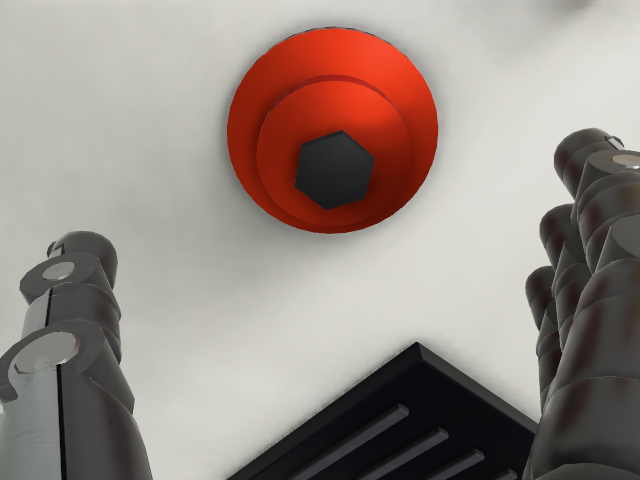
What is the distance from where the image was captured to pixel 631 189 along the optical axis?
0.274 feet

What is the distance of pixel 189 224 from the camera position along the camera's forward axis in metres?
0.248

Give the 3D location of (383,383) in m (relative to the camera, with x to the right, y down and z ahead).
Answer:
(0.044, 0.100, 0.299)

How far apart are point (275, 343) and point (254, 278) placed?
0.058 meters

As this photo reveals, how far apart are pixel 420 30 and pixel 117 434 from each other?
19.2cm

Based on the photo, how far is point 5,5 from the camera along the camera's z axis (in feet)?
0.615

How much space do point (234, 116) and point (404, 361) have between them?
19.6 centimetres

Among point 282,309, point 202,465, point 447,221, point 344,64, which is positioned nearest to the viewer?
point 344,64

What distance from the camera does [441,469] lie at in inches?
13.71

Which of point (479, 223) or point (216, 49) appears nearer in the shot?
point (216, 49)

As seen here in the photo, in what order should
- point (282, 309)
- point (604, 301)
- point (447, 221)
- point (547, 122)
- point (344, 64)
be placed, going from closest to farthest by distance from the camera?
point (604, 301)
point (344, 64)
point (547, 122)
point (447, 221)
point (282, 309)

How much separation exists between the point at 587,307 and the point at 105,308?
10.3cm

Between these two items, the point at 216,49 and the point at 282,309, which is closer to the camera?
the point at 216,49

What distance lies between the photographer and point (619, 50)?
0.645ft

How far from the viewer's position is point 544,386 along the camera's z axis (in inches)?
4.28

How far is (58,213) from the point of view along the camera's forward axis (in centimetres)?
24.4

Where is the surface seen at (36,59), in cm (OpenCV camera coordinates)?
(-13.2, -8.4, 20.0)

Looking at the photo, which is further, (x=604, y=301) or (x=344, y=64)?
(x=344, y=64)

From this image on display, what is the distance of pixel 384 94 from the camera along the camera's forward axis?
0.190 meters

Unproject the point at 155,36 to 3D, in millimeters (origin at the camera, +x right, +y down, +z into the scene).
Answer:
(-75, -92, 194)

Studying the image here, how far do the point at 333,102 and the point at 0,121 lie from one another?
0.170 m

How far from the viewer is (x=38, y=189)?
0.774 ft

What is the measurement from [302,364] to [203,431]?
0.118 metres
